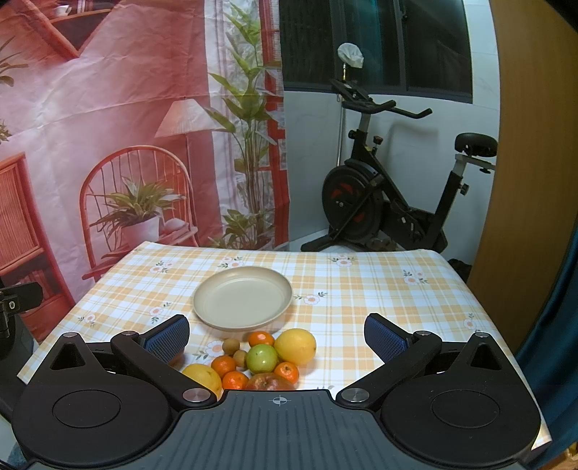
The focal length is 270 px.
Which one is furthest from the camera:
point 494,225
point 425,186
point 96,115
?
point 425,186

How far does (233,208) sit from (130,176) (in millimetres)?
456

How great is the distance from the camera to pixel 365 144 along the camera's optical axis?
134.2 centimetres

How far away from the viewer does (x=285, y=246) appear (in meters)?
1.409

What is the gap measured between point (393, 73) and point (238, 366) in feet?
6.164

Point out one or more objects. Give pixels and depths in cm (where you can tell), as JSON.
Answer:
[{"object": "yellow lemon", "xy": [295, 346], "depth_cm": 37.0}, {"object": "checked orange floral cloth", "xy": [361, 289], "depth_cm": 55.0}, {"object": "beige plate", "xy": [243, 298], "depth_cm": 54.2}, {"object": "black exercise bike", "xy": [390, 195]}, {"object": "wooden panel", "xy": [524, 181]}, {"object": "red apple", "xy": [269, 382], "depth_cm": 30.7}]

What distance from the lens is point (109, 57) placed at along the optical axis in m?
0.527

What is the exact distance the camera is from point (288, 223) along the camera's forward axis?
1354 mm

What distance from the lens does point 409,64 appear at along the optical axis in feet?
4.043

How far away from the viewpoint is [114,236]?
0.765 metres

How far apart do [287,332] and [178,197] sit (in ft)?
2.287

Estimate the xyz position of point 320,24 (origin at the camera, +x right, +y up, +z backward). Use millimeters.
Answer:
(324, 1674, -1425)

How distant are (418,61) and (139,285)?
1833mm

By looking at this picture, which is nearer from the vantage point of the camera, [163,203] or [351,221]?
[163,203]

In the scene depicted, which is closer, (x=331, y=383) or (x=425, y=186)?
(x=331, y=383)

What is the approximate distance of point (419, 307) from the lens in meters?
0.480

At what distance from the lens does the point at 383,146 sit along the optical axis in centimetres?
152.3

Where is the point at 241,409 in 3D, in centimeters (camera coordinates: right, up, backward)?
(-0.8, -3.5, -5.3)
